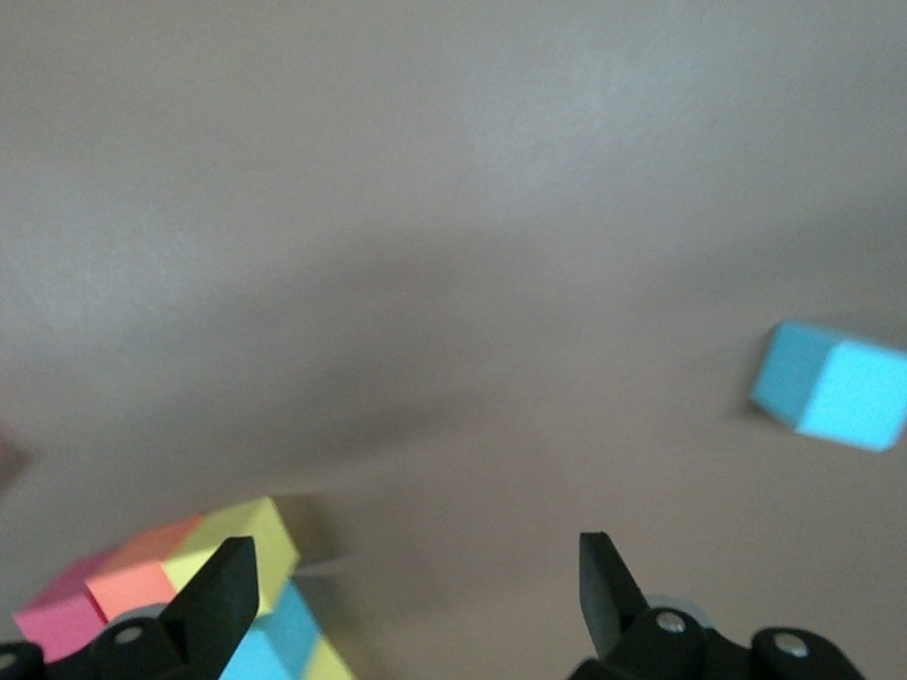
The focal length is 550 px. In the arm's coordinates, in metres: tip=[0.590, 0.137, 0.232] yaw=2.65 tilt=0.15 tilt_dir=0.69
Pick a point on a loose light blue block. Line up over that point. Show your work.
Loose light blue block: pixel (831, 386)
Where the gripper would land: (457, 342)
Offset right in the picture ≈ 0.228 m
Offset up in the picture ≈ -0.011 m
Picture right, in the arm's axes = (cos(yaw), sin(yaw)) = (cos(2.65), sin(2.65)) = (-0.882, 0.472)
Picture up, in the arm's axes = (-sin(yaw), cos(yaw)) = (-0.472, -0.882)
Move = offset right × picture right + offset up × picture up = 0.228 × (-0.882, 0.472) + (-0.011) × (-0.472, -0.882) = (-0.196, 0.117) m
Goal = tip + move = (0.590, 0.137) + (-0.196, 0.117) = (0.394, 0.254) m
Distance to move = √((-0.196)² + 0.117²) = 0.228 m
Lined up already (within 0.02 m)? 0.228 ≥ 0.02, so no
